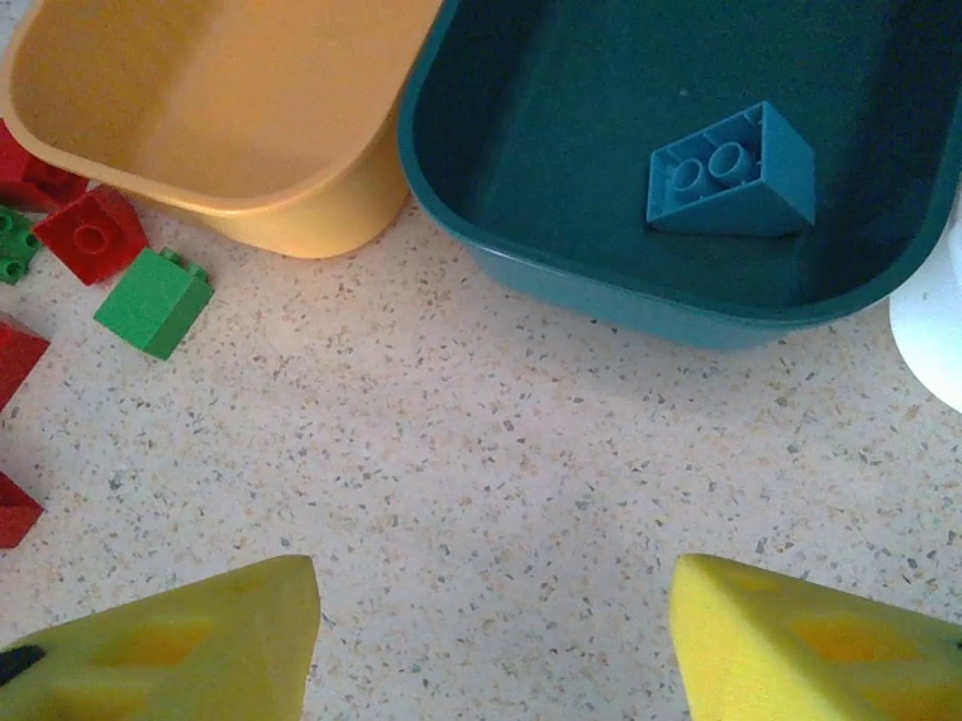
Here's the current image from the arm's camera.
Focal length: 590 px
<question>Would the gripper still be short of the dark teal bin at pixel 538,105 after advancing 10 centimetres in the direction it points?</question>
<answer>yes</answer>
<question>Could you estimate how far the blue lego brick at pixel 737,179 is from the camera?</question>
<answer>20.8 centimetres</answer>
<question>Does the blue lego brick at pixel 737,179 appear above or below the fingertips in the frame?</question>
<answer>above</answer>
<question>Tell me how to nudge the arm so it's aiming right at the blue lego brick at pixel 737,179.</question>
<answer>right: 8.8 centimetres, up: 4.0 centimetres</answer>
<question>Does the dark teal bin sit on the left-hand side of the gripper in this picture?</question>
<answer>no</answer>
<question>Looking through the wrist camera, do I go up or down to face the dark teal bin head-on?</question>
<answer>up</answer>
